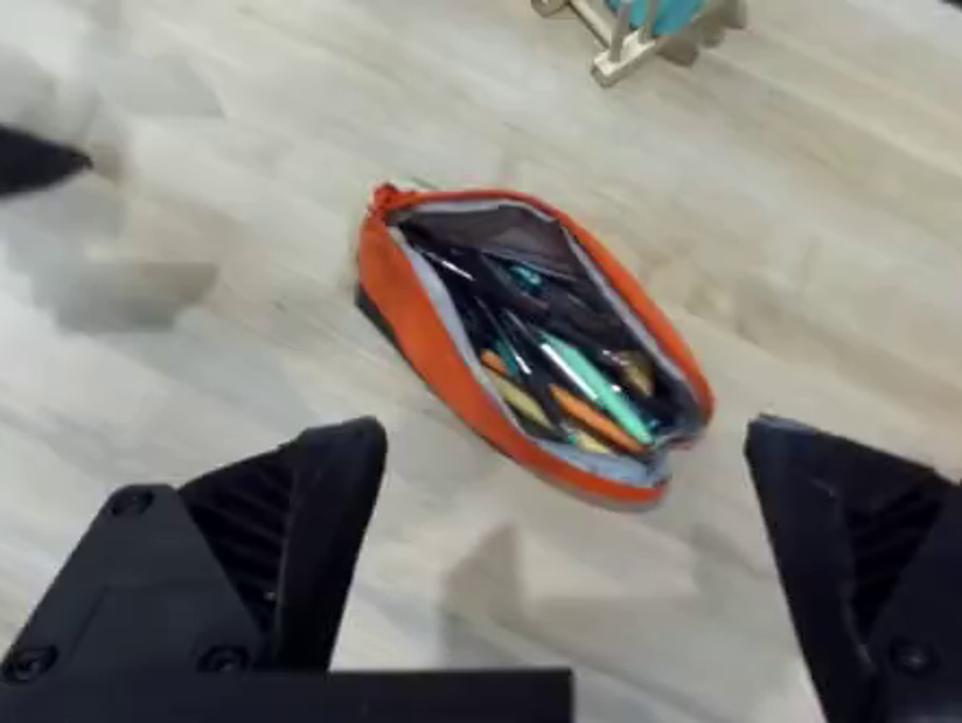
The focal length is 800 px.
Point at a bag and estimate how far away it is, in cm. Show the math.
Position in the image: (532, 338)
Opposite edges: (384, 185), (667, 468)
Apparent span = √((667 − 384)² + (468 − 185)²) = 400 px
Actual span ≈ 22.1 cm
Depth = focal length × actual span ÷ apparent span = 800 × 22.1 ÷ 400 = 44.2 cm
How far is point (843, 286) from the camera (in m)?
0.526
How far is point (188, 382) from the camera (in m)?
0.474
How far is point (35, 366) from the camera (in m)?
0.469
